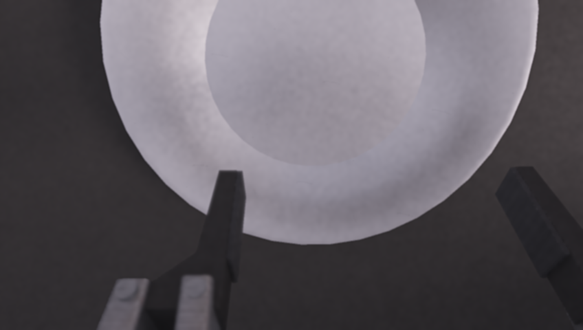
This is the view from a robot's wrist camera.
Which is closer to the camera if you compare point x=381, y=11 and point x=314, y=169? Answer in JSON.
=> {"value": "point x=381, y=11"}
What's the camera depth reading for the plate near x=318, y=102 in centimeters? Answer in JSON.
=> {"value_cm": 16.6}
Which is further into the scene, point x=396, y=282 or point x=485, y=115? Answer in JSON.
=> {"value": "point x=396, y=282"}
